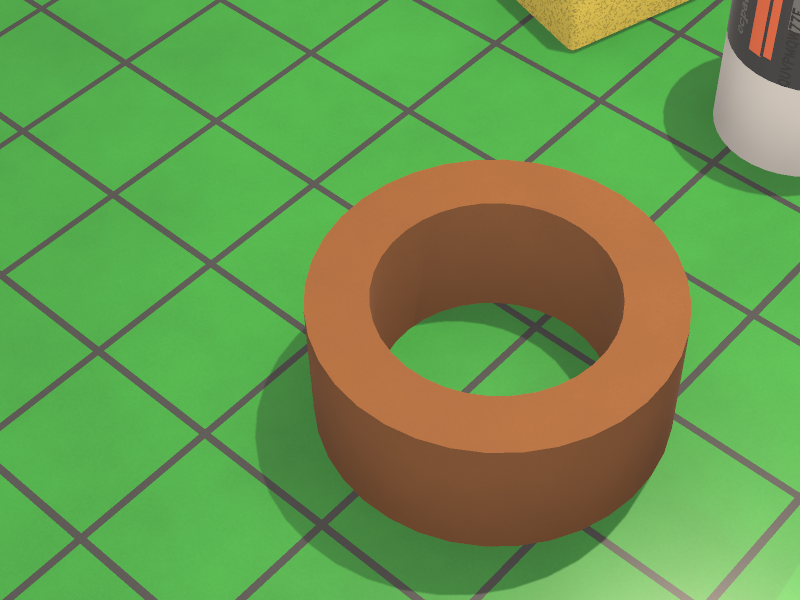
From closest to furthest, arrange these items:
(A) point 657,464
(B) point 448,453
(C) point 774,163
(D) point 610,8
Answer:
1. (B) point 448,453
2. (A) point 657,464
3. (C) point 774,163
4. (D) point 610,8

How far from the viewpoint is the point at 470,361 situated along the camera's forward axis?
1.685ft

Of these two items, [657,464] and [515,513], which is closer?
[515,513]

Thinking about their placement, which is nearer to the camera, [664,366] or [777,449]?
[664,366]

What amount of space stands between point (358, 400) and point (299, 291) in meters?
0.099

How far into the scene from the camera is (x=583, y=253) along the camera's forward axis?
0.492 meters

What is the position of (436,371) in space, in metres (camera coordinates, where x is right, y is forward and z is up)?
(0.012, 0.511, -0.023)

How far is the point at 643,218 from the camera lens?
1.600 feet

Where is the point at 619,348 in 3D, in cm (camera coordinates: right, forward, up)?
(6.3, 45.4, -1.4)

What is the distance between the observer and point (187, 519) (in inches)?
18.75

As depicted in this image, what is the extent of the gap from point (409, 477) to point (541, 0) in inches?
9.40

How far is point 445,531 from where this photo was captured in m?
0.465

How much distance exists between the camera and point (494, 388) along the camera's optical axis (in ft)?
1.660

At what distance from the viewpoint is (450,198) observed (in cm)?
49.5

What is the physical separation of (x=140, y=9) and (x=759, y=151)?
0.253 metres

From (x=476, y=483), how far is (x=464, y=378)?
7.1cm

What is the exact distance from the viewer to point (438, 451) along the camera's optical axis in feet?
1.430

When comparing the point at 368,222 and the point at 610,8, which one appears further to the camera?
the point at 610,8

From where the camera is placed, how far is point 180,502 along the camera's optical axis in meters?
0.480

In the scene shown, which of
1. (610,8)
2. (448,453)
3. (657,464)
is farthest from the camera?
(610,8)

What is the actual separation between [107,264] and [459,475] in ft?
0.554

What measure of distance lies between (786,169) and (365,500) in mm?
203

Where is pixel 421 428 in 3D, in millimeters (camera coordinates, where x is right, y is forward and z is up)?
(6, 437, -36)
